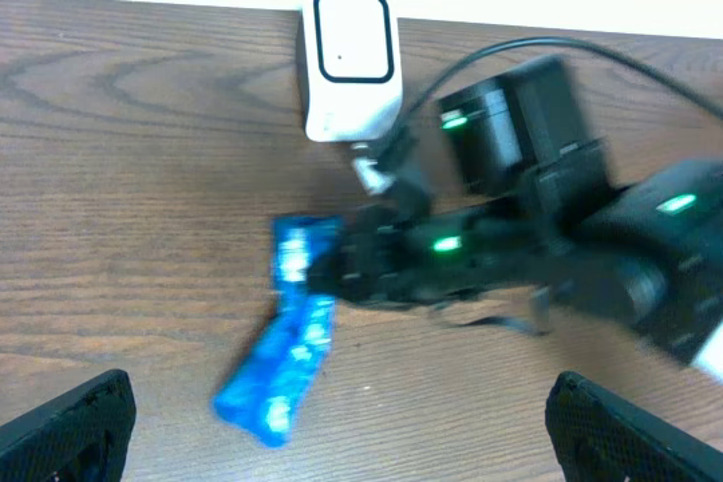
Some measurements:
TCP correction for the blue packet seen at (259, 399) ... left: 5.7 centimeters, then down: 17.0 centimeters
the blue packet seen at (259, 399) z-depth ... 31.6 centimeters
